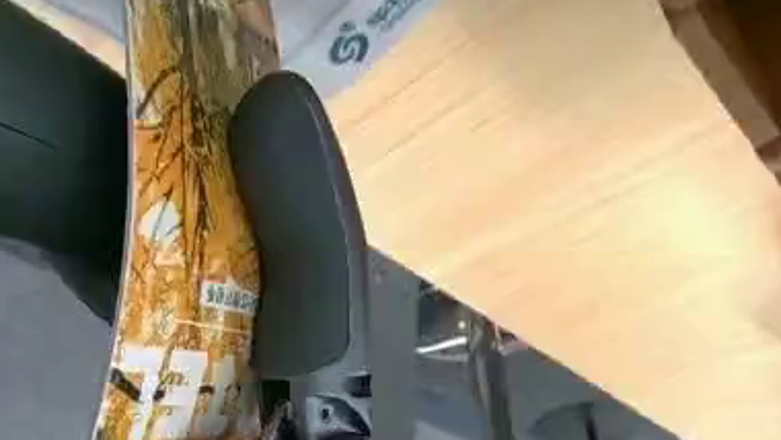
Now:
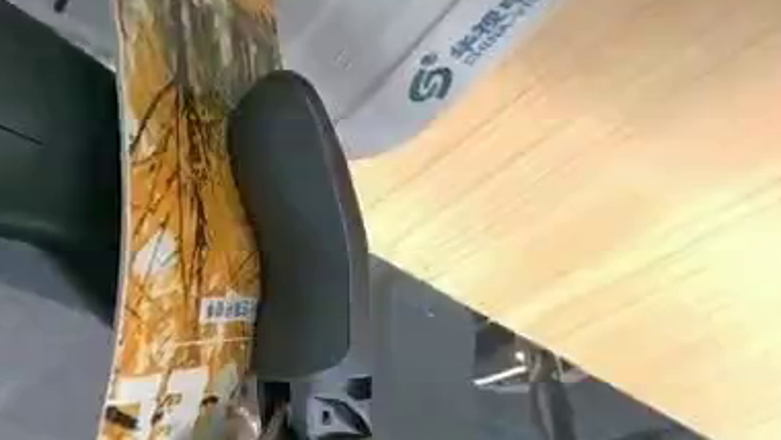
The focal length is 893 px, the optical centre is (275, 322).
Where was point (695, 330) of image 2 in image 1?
[594, 289]
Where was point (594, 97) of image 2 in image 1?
[502, 69]
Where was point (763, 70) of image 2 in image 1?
[650, 53]
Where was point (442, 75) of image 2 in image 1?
[360, 41]
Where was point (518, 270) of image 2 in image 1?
[435, 226]
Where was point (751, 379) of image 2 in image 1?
[645, 338]
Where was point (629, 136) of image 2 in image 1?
[533, 107]
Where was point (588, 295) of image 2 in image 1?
[498, 252]
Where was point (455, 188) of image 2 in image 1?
[377, 146]
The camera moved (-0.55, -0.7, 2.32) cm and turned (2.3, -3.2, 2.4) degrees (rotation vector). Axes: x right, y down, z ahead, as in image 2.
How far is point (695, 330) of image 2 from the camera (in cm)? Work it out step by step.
Same point in image 1: (594, 289)
Lens distortion: small
Without the rotation = (594, 289) rotated by (-2.3, 3.2, -2.4) degrees = (650, 310)
Parallax in x = 650 - 695 = -45 px
Pixels from centre = 650 - 275 = 375 px
Depth = (focal length * move right - pixels from centre * move ahead) / parallax = (893 * (-0.55) - 375 * 2.32) / (-45) = (-491.15 - 870) / (-45) = -1361.15 / (-45) = 30.2 cm
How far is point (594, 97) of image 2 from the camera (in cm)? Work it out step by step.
Same point in image 1: (502, 69)
Lens distortion: small
Without the rotation = (502, 69) rotated by (-2.3, 3.2, -2.4) degrees = (543, 93)
Parallax in x = 543 - 594 = -51 px
Pixels from centre = 543 - 275 = 268 px
Depth = (focal length * move right - pixels from centre * move ahead) / parallax = (893 * (-0.55) - 268 * 2.32) / (-51) = (-491.15 - 621.76) / (-51) = -1112.91 / (-51) = 21.8 cm
